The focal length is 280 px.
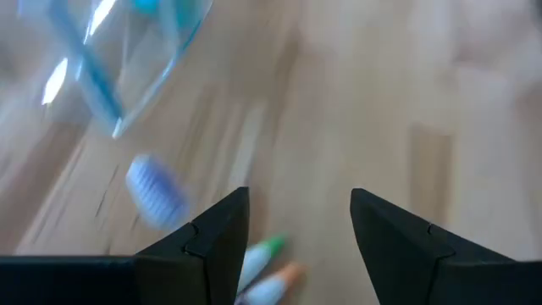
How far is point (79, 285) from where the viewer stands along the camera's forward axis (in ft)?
0.12

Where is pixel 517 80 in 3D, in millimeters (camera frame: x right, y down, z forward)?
(198, -60, 219)

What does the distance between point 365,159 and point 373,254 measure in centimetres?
9.9

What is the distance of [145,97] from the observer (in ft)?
0.56

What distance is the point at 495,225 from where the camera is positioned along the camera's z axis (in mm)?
174

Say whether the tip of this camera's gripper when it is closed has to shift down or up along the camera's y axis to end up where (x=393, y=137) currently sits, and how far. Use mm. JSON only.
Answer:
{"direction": "up", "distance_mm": 30}

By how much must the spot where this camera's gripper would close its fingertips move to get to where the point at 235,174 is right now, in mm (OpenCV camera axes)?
(-33, -7, 54)

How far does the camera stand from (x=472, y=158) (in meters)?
0.19

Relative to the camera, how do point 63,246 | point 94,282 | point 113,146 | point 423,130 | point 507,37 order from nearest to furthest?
point 94,282, point 63,246, point 113,146, point 423,130, point 507,37

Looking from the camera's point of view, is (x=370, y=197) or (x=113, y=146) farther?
(x=113, y=146)

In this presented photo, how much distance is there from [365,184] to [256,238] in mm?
74

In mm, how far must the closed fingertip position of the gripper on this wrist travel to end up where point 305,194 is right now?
57

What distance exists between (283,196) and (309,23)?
0.13 m

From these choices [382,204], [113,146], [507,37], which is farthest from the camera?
[507,37]

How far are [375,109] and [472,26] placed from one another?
5.50 inches

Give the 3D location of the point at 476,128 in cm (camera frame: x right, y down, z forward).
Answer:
(14.7, -1.9, 19.6)

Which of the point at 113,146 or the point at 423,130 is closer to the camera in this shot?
the point at 113,146

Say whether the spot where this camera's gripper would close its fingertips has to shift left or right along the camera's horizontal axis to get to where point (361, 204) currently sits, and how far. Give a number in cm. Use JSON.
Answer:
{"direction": "right", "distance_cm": 1.9}

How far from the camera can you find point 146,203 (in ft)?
0.49

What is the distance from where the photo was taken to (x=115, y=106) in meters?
0.15

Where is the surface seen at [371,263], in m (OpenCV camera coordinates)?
(0.031, 0.034, 0.086)

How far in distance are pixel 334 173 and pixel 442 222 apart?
0.241 feet

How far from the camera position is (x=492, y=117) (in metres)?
0.20

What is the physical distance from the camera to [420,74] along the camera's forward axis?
204mm

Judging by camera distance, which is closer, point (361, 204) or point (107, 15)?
point (361, 204)

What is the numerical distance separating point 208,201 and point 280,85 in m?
0.09

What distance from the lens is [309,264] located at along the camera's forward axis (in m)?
0.15
